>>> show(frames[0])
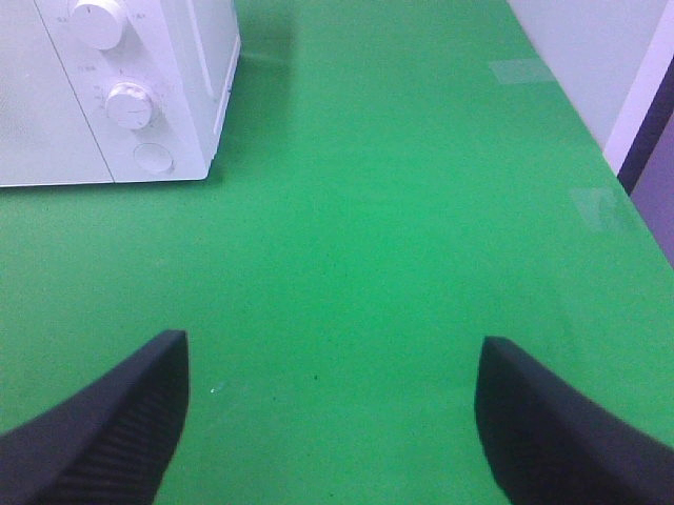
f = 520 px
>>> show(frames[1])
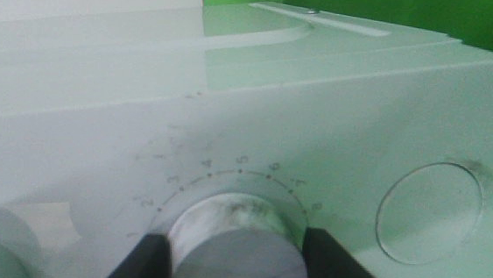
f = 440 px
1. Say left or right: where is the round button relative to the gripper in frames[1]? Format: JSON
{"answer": "right"}
